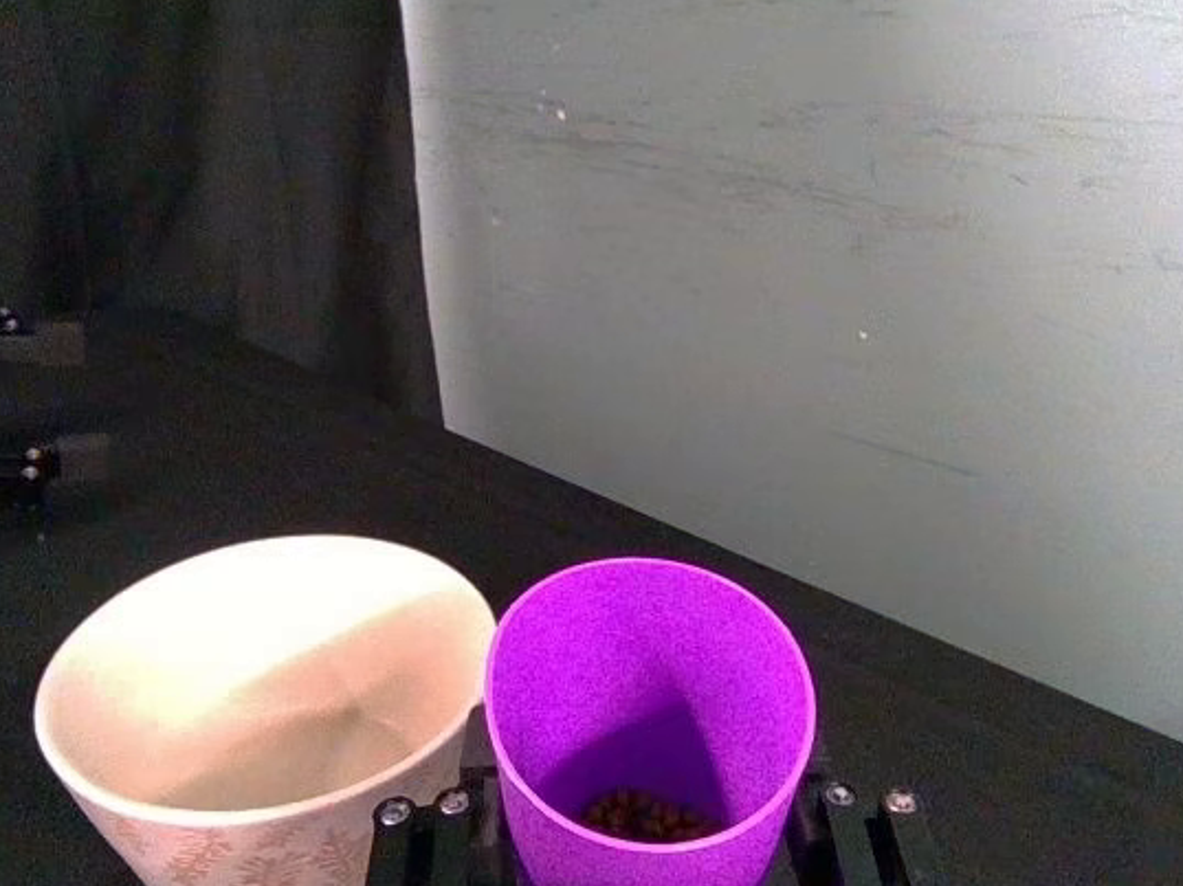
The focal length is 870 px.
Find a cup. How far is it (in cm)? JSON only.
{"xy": [280, 684], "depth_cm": 32.8}
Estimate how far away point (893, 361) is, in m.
0.69
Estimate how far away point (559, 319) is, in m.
0.90
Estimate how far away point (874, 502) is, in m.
0.74
